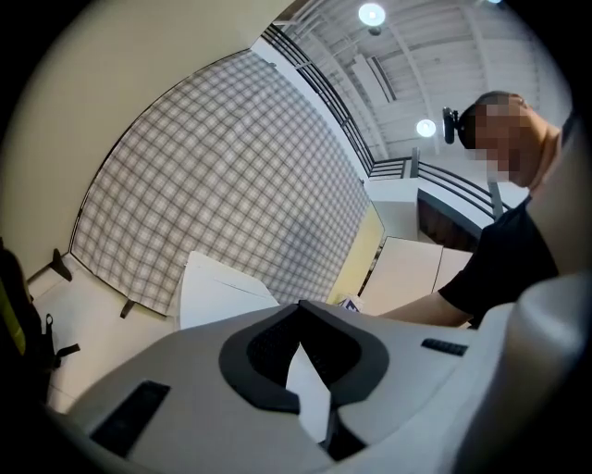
Need depth of the spot at pixel (383, 180) from the camera. Use cm. A rough figure will do. 286cm
From where this photo was taken, how far away is the spot at pixel (338, 211)? Use cm. A rough figure will do. 127cm
How far does the spot at pixel (339, 216) lie from the point of view of this shot? Use cm. A rough figure will do. 130cm
